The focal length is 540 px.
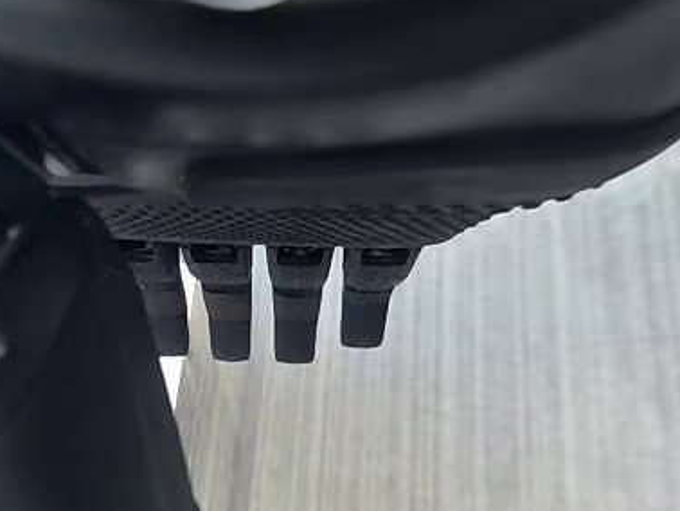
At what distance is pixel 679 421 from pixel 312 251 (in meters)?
0.53

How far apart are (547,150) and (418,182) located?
1.5cm

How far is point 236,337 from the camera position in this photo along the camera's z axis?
0.17m

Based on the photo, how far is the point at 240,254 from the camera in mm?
133

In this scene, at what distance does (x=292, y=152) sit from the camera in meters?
0.06

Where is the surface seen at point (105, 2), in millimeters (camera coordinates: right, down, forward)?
(-19, -21, 45)

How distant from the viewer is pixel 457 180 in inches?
2.90

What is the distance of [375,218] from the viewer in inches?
3.75

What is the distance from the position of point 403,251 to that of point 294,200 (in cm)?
6.1

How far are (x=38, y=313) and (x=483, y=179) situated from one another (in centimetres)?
5.5

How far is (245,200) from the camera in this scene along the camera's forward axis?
7.4cm

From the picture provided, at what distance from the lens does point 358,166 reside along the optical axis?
68mm

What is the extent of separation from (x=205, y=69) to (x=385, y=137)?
0.02 metres

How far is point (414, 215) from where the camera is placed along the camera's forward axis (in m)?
0.09

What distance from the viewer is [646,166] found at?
2.048 feet

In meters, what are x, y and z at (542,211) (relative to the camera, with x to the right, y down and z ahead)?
(0.238, -0.050, 0.690)

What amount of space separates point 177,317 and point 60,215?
3.79 inches

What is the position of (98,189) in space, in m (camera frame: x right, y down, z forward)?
(-0.032, -0.009, 0.070)
